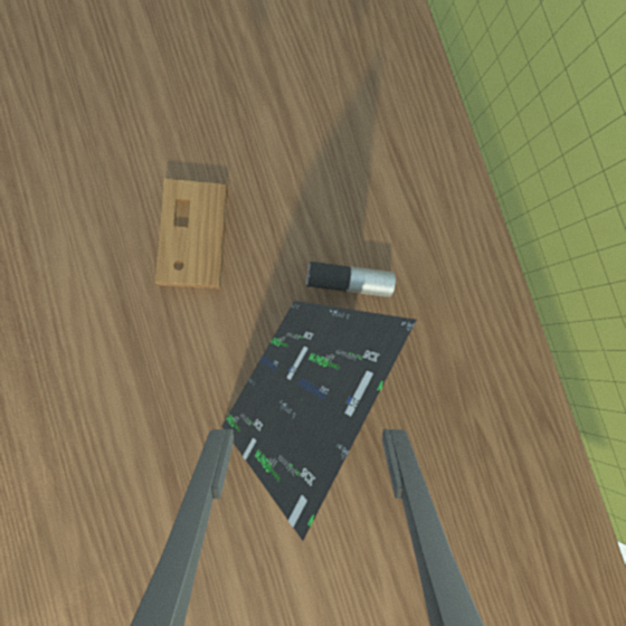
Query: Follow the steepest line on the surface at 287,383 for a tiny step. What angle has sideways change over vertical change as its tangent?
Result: ~23 degrees.
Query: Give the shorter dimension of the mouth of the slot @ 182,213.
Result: ~0.011 metres.
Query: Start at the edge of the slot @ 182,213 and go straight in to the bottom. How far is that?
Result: ~0.006 metres.
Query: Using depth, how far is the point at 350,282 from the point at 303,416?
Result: ~0.124 metres.
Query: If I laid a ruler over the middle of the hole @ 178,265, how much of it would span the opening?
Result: ~0.008 metres.
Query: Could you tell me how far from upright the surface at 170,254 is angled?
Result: ~90 degrees.
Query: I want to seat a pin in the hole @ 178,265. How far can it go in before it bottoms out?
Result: ~0.004 metres.
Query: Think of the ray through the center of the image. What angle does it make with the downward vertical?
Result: ~10 degrees.
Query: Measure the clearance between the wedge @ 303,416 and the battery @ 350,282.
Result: ~0.013 metres.
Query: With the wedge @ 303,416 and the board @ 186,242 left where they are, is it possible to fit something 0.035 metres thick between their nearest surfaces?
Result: Yep.
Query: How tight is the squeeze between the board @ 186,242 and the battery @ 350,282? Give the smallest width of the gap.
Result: ~0.068 metres.
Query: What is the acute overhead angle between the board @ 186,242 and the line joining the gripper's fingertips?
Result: ~88 degrees.
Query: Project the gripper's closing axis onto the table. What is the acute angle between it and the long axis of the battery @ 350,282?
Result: ~6 degrees.
